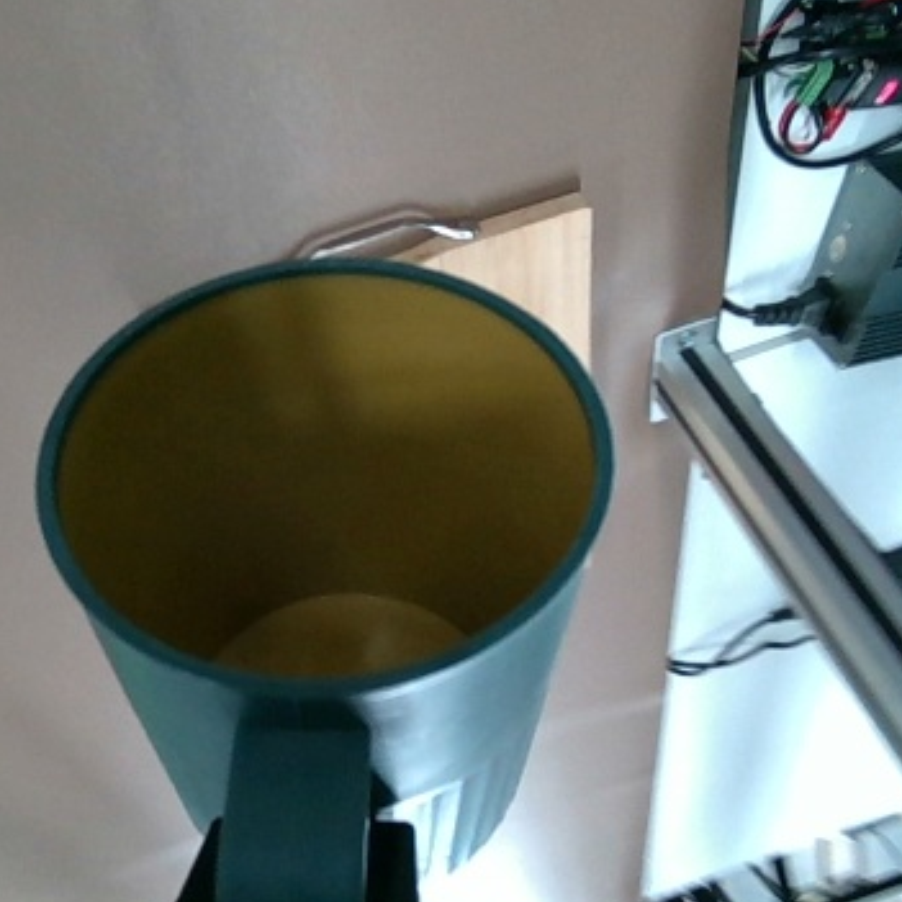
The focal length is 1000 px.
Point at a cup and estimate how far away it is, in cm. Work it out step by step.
Location: (325, 463)
Edge pixels: (239, 274), (482, 844)
Size in the image = √((482 - 239)² + (844 - 274)²) = 620 px
Physical size ≈ 10.7 cm
Depth = focal length × physical size / size in the image = 1000 × 10.7 / 620 = 17.3 cm
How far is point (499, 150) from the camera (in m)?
0.50
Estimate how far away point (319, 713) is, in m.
0.12
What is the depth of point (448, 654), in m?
0.12
